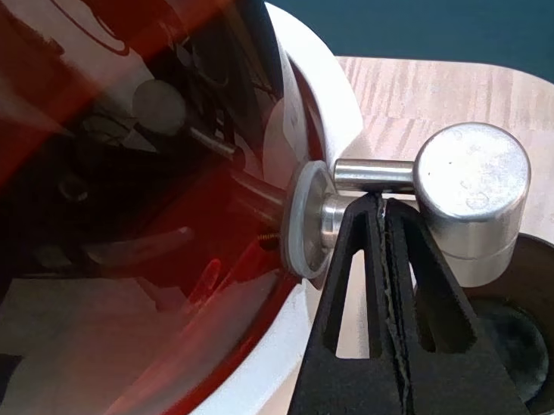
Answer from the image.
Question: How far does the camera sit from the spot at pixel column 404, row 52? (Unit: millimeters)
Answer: 885 millimeters

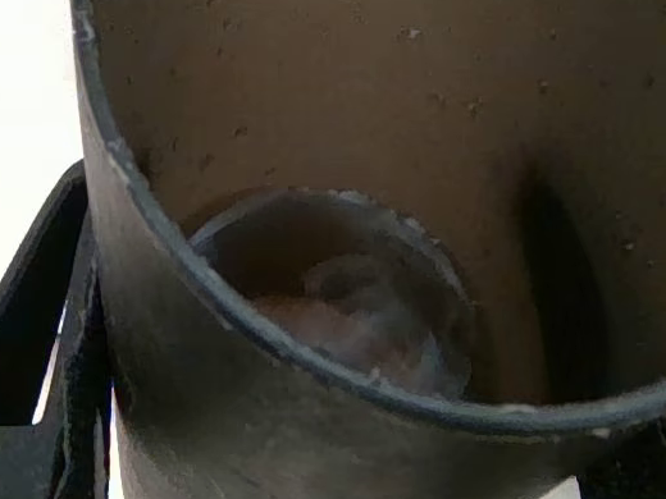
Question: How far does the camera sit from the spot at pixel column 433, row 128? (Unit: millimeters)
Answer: 111 millimeters

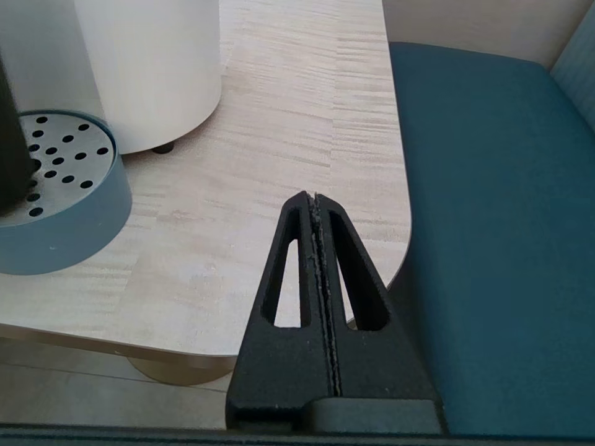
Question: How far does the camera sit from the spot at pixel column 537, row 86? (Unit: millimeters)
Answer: 1098 millimeters

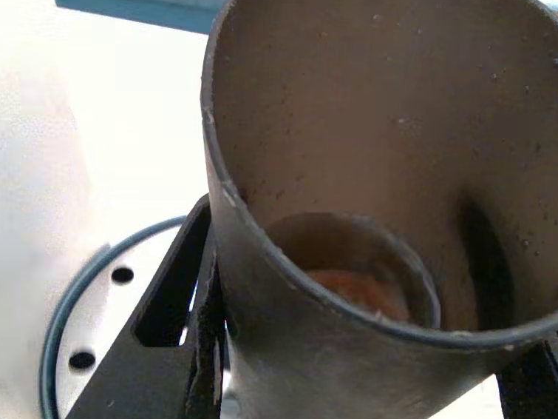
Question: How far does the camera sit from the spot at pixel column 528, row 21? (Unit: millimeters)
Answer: 72 millimeters

